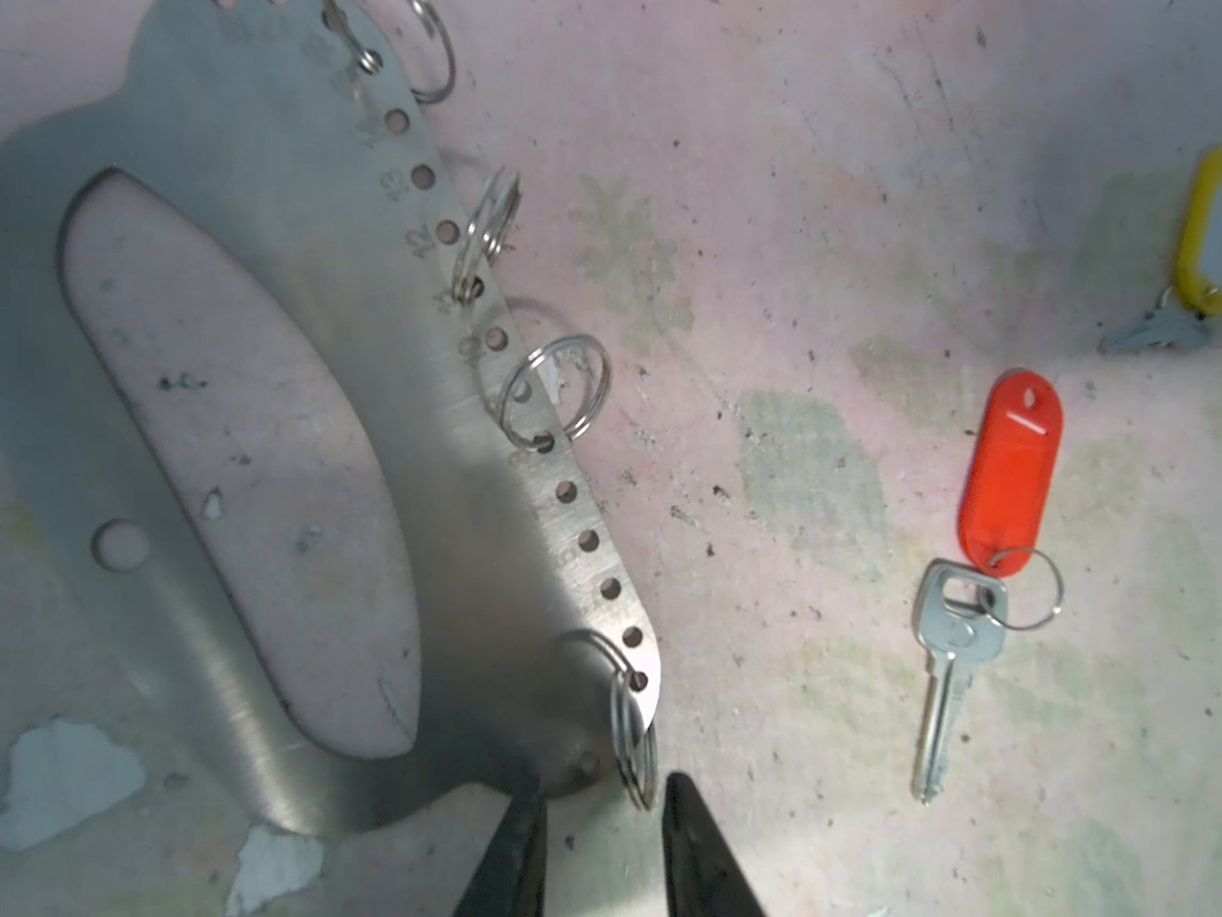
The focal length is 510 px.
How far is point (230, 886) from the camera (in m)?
0.09
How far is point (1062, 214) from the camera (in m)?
0.13
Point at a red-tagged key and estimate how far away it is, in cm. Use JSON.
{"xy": [1016, 453], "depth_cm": 12.5}
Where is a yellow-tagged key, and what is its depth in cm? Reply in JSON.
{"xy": [1214, 256], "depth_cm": 14.3}
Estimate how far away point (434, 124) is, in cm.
9.6
